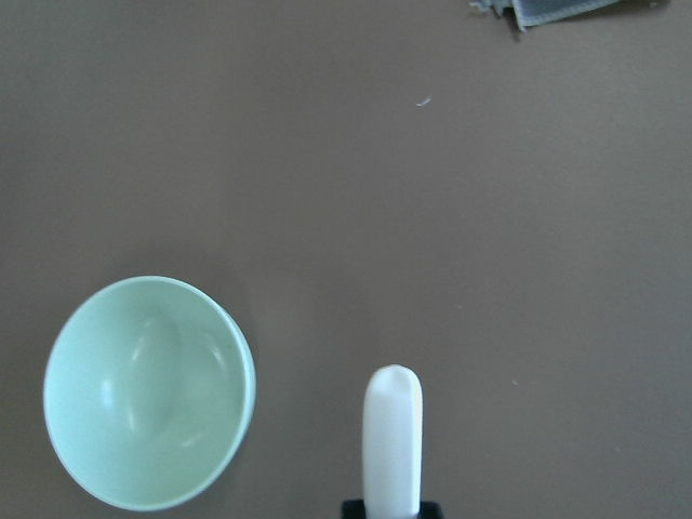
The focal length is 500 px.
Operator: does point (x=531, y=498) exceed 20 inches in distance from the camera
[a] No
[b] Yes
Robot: a
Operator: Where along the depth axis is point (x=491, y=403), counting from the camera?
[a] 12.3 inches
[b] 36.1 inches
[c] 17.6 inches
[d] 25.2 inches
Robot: a
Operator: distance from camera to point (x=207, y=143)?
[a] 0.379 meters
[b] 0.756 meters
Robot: a
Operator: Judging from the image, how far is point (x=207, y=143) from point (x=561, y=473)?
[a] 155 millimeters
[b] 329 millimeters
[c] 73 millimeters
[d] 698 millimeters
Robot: b
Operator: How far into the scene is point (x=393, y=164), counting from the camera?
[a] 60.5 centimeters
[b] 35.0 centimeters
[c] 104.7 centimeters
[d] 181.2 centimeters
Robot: b
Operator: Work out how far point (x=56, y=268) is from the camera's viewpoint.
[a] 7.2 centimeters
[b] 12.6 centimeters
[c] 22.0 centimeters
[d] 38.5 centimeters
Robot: d
